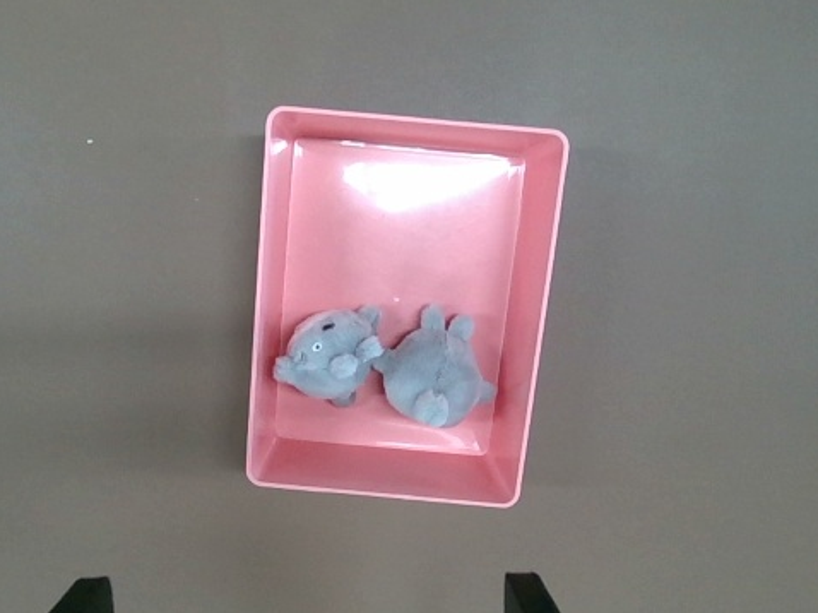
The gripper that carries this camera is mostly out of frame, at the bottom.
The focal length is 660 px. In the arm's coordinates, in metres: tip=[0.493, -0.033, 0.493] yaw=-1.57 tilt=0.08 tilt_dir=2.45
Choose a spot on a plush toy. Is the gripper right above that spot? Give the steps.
Plush toy: at (336, 346)
Where the gripper would land: (363, 320)
Error right in the image ≈ -0.023 m
Error up in the image ≈ -0.018 m
Image right, in the arm's axes = (cos(yaw), sin(yaw)) = (cos(-1.57), sin(-1.57)) = (0.001, -1.000)
Image up, in the arm's axes = (-sin(yaw), cos(yaw)) = (1.000, 0.001)
Move = error right · image right + error up · image up = -0.023 · (0.001, -1.000) + (-0.018) · (1.000, 0.001) = (-0.018, 0.023) m
Goal = tip + move = (0.493, -0.033) + (-0.018, 0.023) = (0.475, -0.010) m
Length of the move = √((-0.018)² + 0.023²) = 0.029 m
Lined up (within 0.02 m)? 0.029 ≥ 0.02, so no
